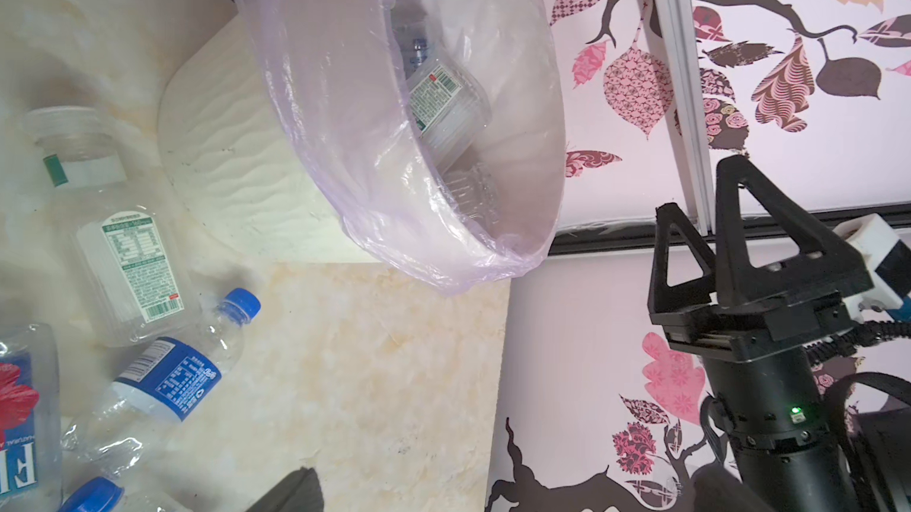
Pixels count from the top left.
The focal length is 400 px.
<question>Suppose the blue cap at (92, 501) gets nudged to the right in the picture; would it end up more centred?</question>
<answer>Yes.</answer>
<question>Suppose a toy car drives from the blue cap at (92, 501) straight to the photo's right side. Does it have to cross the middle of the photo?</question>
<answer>Yes.</answer>
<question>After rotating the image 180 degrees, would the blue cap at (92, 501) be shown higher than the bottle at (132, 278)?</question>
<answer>Yes.</answer>
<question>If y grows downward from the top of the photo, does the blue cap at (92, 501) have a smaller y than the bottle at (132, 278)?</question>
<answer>No.</answer>
